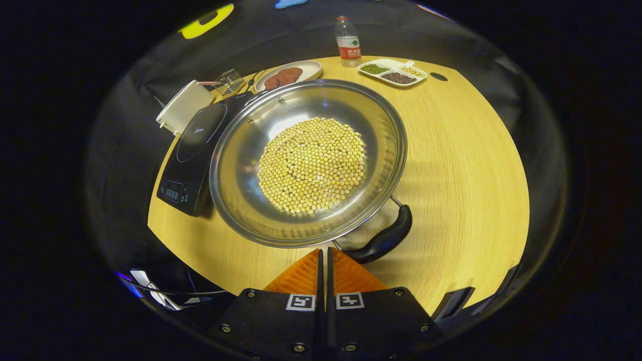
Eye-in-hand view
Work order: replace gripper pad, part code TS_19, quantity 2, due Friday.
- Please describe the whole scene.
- A wide-angle view shows a light wooden table with a shiny metal pan holding many small, round, yellowish pieces. Around it are a black electric cooktop, a plate of reddish-brown food, a bottle with a red cap and a white divided dish. The gripper's two orange fingers are at the bottom of the view, and the surroundings are dark.
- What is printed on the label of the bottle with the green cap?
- The bottle's cap is red, not green, and the print on its label is too small to read clearly.
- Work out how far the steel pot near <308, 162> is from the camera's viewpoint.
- 22.4 centimetres
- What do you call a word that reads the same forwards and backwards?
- A word that reads the same in both directions is called a palindrome.
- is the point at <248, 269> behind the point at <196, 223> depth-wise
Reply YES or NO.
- NO
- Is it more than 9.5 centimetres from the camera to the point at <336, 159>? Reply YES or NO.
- YES
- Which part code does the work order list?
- The work order lists part code TS_19.
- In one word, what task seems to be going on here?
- Cooking
